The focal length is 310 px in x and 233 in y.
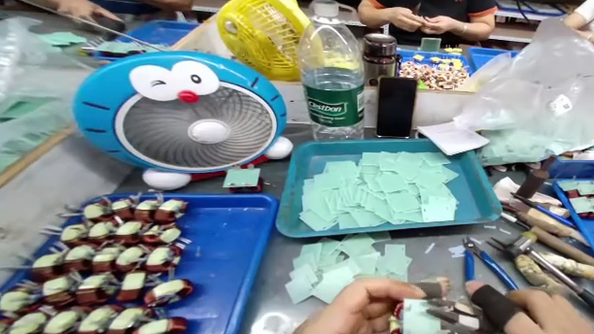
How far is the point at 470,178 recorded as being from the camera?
1.609ft

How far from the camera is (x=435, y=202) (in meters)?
0.464

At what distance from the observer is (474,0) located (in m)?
0.991

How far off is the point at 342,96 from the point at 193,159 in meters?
0.257

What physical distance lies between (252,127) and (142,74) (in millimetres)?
145

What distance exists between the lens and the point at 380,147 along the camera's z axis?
1.970ft

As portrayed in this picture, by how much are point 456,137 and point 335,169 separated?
9.58 inches

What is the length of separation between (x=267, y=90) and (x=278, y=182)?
0.210 m

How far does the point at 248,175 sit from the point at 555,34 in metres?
0.562

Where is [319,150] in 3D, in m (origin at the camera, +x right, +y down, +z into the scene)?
(0.044, -0.042, 0.622)

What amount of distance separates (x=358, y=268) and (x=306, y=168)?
10.14 inches

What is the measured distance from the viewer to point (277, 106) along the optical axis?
536 mm

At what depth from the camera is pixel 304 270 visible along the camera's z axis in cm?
44.1

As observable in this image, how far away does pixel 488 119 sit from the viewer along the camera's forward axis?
44.1 cm

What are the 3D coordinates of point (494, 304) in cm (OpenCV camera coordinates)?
(14.8, 14.7, 20.7)

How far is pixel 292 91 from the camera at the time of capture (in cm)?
65.0

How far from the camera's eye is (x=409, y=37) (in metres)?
1.532

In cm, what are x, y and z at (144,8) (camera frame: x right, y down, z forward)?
(-46.7, -70.6, 130.1)
